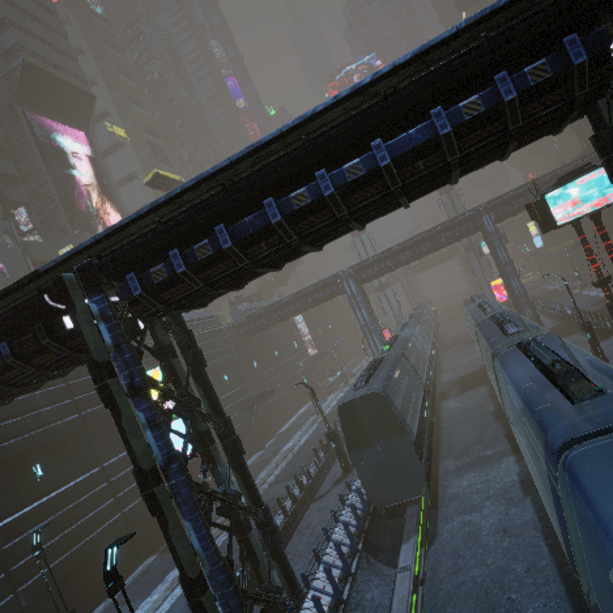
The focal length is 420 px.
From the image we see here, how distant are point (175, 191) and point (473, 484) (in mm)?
16953

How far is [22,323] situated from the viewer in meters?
12.0

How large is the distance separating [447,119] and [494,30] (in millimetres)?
1946

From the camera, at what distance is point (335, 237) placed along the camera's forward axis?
36.6 feet

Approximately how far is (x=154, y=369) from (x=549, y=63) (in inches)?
529

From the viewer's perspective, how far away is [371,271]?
3875cm

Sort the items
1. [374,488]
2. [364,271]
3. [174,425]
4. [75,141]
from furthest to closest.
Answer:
[75,141]
[364,271]
[374,488]
[174,425]

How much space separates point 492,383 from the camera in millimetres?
30189

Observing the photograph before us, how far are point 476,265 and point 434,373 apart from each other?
97.7ft

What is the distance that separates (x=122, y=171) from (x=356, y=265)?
5620 cm

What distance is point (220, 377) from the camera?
38.6 m

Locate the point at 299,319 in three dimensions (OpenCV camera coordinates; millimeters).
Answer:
(-627, 1871, 60344)

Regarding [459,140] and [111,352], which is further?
[111,352]

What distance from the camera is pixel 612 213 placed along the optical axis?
40.4m

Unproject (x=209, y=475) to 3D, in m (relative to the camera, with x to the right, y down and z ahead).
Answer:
(-7.03, 12.60, 32.28)

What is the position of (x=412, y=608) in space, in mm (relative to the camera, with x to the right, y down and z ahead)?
(3140, 8827, 11997)

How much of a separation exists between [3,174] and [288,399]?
3732cm

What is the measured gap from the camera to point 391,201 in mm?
9798

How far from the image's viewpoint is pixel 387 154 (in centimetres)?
852

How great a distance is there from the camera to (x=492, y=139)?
846 centimetres

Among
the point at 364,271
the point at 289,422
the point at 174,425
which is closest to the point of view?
the point at 174,425

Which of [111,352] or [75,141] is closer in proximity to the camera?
[111,352]

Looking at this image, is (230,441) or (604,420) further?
(230,441)
